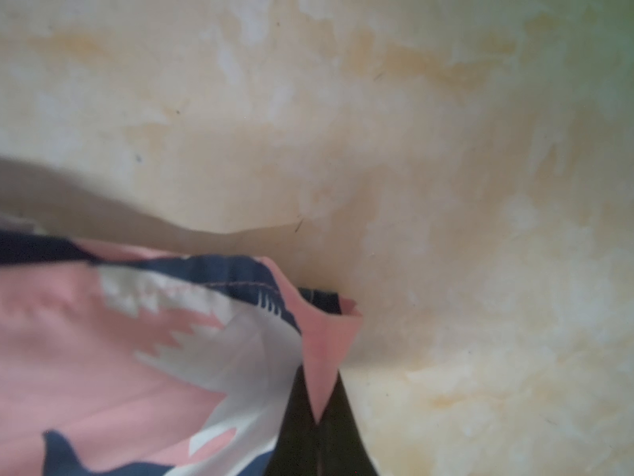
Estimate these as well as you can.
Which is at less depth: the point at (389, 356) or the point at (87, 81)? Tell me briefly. The point at (87, 81) is in front.
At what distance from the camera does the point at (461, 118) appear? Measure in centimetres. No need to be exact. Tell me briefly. Around 10 centimetres.
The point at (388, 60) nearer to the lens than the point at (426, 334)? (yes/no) yes
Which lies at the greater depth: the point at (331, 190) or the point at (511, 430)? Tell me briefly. The point at (511, 430) is the farther one.
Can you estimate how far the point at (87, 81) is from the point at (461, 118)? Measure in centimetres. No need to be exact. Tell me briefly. Somewhere around 12 centimetres.
